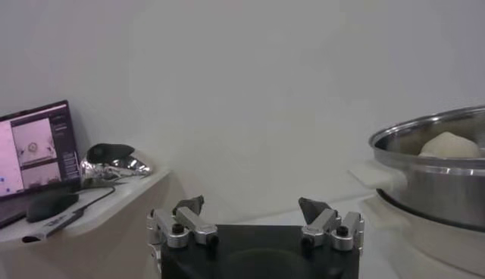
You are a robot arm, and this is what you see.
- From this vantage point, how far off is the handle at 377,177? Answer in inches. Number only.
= 12.2
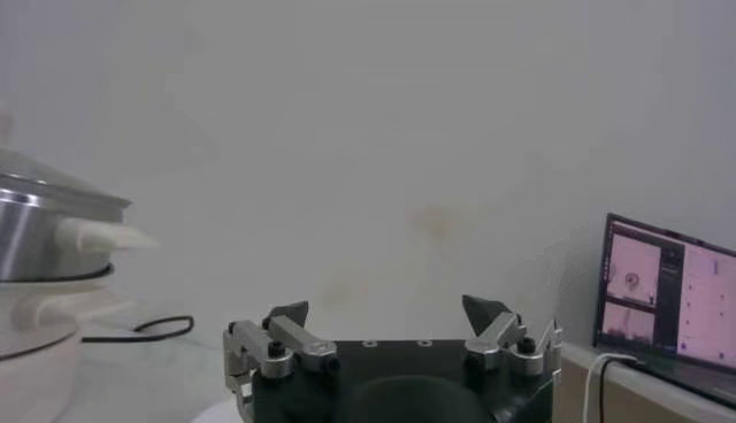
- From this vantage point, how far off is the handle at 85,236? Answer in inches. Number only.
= 11.5
